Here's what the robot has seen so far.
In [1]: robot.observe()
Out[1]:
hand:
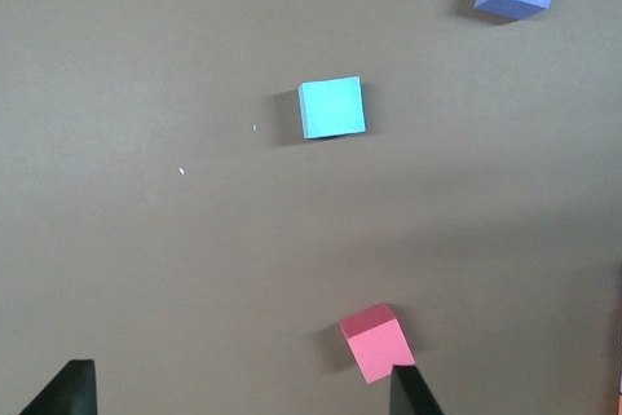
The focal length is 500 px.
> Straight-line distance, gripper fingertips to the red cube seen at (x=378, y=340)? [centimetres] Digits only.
43
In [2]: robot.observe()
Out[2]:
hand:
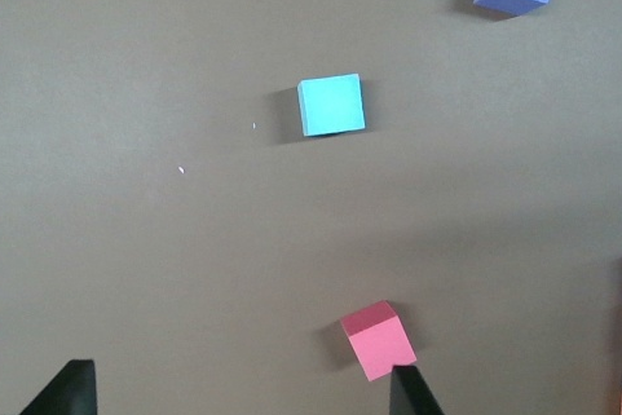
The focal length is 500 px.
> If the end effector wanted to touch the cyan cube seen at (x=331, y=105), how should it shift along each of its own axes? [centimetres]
7 right; 13 up; 38 forward
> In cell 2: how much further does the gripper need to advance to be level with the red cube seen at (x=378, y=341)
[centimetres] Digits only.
39
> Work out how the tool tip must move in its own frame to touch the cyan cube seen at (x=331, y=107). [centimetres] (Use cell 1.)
7 right; 13 up; 38 forward
